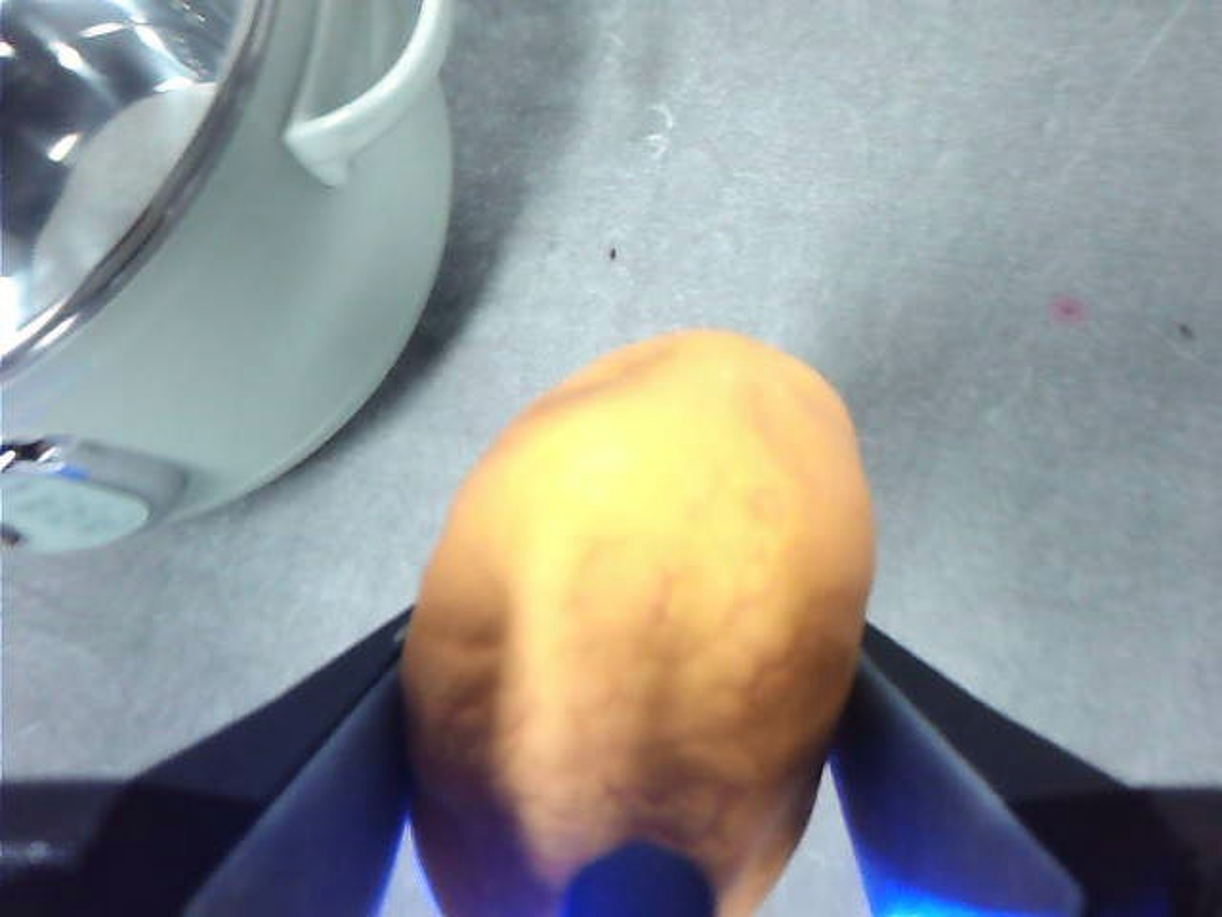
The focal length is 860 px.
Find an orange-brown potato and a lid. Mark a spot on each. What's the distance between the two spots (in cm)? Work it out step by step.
Orange-brown potato: at (634, 639), depth ≈ 9.5 cm
Lid: at (121, 94), depth ≈ 34.4 cm
Offset across the image ≈ 26.1 cm
Depth offset = 34.4 - 9.5 = 24.9 cm
Distance = √(offset across the image² + depth offset²) = √(26.1² + 24.9²) = 36.1 cm
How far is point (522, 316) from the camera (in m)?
0.33
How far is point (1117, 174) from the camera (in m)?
0.30
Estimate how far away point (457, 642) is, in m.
0.11
